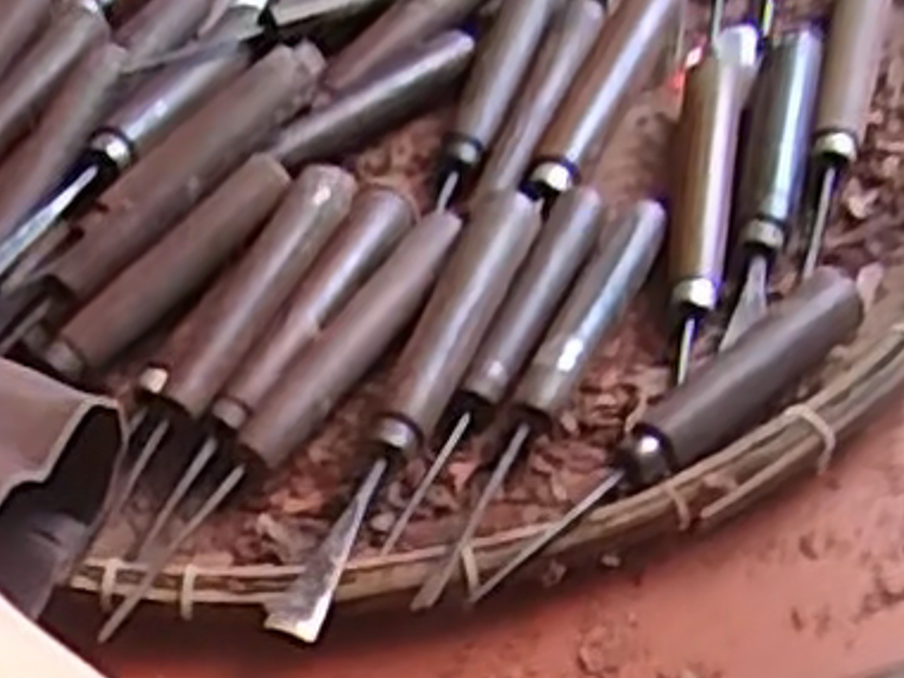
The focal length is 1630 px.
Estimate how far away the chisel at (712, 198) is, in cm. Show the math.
Edges: (731, 26), (676, 380)
Actual size ≈ 12.7 cm
Size in the image = √((731 − 676)² + (380 − 26)²) = 358 px
Distance from the camera = focal length × actual size ÷ size in the image = 1630 × 12.7 ÷ 358 = 57.8 cm
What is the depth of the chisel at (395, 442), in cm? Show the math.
Edges: (520, 191), (290, 639)
Actual size ≈ 15.7 cm
Size in the image = √((520 − 290)² + (639 − 191)²) = 504 px
Distance from the camera = focal length × actual size ÷ size in the image = 1630 × 15.7 ÷ 504 = 50.8 cm
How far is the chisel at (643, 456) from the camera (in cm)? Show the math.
Edges: (472, 600), (862, 283)
Actual size ≈ 15.3 cm
Size in the image = √((862 − 472)² + (600 − 283)²) = 503 px
Distance from the camera = focal length × actual size ÷ size in the image = 1630 × 15.3 ÷ 503 = 49.6 cm
